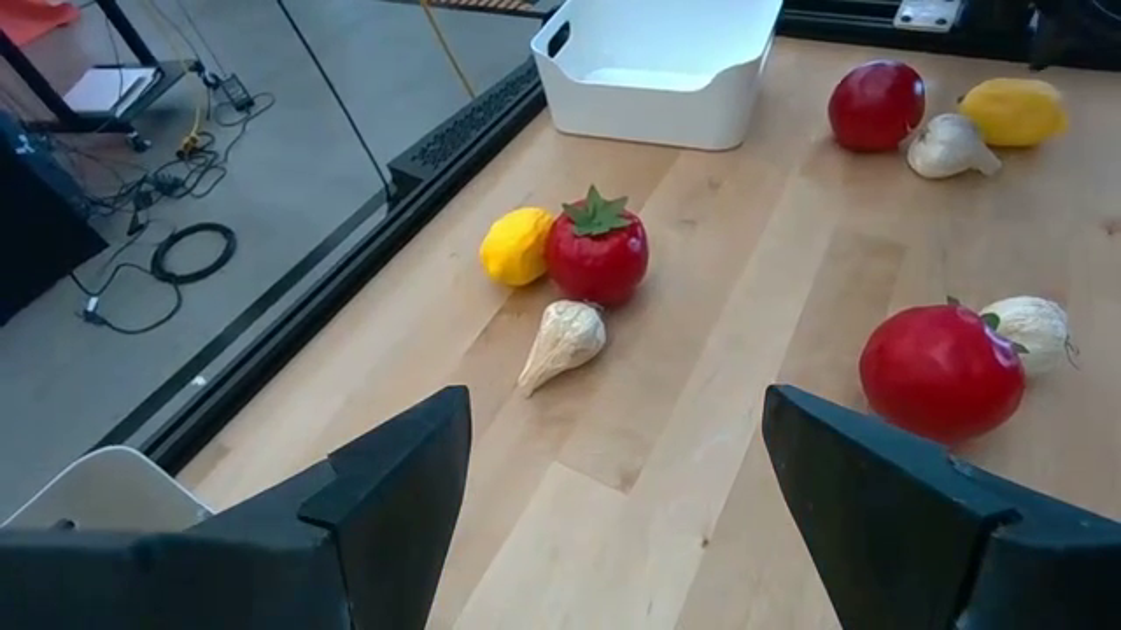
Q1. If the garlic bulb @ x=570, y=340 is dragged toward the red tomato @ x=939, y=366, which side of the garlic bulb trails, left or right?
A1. left

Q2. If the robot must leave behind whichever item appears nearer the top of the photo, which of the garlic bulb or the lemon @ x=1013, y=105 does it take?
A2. the garlic bulb

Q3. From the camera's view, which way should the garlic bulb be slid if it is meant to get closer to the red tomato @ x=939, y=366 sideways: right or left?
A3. right

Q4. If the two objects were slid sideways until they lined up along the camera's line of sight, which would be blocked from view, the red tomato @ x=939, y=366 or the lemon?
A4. the lemon

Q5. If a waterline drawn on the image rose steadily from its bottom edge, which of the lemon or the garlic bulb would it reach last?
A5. the lemon

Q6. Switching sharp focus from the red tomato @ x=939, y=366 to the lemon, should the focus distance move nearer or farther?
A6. farther

